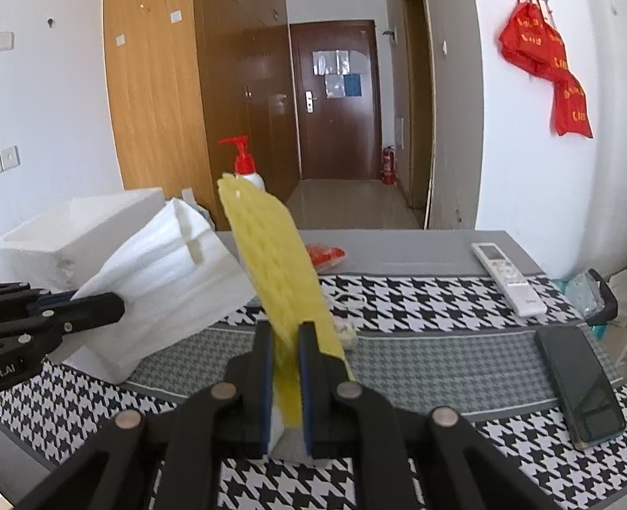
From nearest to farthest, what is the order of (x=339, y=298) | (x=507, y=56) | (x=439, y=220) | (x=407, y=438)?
(x=407, y=438), (x=339, y=298), (x=507, y=56), (x=439, y=220)

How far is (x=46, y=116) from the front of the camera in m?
0.90

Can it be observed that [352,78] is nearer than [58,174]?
No

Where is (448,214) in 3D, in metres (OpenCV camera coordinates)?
(0.789, -0.232, 1.698)

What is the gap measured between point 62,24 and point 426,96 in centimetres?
264.8

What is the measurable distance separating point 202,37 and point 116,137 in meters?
0.72

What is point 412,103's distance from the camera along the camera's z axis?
2400 millimetres

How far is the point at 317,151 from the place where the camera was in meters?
3.77

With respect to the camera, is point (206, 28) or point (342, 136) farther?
point (342, 136)

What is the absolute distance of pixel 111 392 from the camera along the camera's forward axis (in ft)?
0.82

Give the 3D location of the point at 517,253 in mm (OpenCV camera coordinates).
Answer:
(365, -1, 473)

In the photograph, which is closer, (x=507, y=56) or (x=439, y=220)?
(x=507, y=56)

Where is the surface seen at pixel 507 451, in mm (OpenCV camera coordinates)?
(165, 161, 183)

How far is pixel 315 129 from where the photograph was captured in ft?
11.96

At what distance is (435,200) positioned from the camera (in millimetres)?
1960

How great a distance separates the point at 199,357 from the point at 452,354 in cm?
26.8

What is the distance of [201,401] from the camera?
7.6 centimetres

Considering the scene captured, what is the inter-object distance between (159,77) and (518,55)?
1633 millimetres

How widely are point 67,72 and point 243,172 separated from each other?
4.628 feet

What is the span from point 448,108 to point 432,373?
1.70 m

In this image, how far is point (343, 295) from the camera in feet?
1.32

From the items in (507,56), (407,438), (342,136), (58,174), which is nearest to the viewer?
(407,438)

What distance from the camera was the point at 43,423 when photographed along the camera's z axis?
0.631ft
